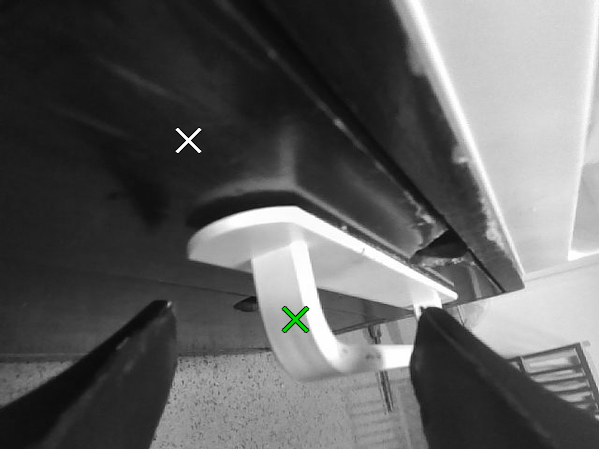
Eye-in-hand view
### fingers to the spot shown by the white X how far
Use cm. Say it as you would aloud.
six centimetres

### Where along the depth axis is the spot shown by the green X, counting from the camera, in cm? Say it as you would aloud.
eleven centimetres

